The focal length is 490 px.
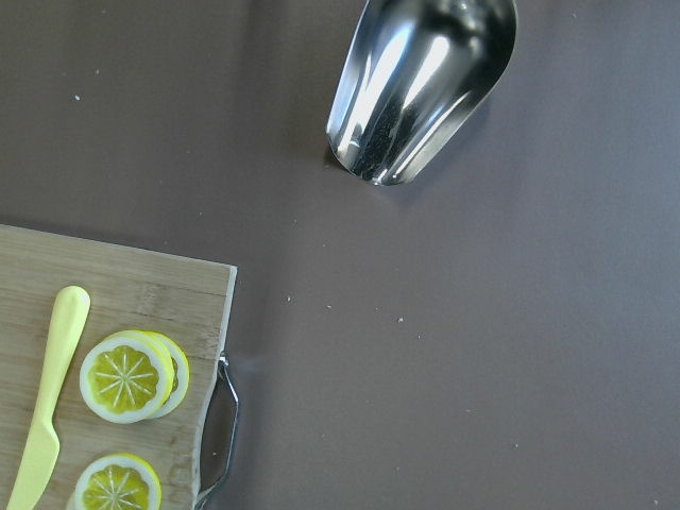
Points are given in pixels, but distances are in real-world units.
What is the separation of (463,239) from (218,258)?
172 mm

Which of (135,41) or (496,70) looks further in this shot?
(135,41)

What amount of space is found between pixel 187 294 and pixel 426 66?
0.717ft

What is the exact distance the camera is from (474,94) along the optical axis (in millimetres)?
314

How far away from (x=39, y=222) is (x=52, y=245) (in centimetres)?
2.8

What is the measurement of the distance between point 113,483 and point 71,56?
0.295 metres

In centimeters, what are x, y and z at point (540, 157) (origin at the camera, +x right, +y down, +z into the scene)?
(13.8, -6.6, 34.1)

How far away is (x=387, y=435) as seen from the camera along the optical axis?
13.57 inches

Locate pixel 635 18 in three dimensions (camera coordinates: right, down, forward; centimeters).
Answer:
(20.4, -16.3, 33.8)

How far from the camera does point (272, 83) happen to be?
0.343 meters

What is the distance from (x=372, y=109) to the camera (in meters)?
0.321

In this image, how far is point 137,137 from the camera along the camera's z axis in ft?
1.132

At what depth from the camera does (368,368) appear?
1.131ft

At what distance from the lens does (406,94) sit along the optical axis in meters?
0.319

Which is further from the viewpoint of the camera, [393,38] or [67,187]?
[67,187]

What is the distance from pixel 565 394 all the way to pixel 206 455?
255 millimetres

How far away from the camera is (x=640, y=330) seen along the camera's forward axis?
1.121ft

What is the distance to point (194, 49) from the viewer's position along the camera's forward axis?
1.128 feet

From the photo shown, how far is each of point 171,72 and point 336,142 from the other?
12.9 centimetres

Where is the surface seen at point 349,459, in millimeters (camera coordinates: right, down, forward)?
(5, 145, 345)

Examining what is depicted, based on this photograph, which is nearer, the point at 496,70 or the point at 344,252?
the point at 496,70
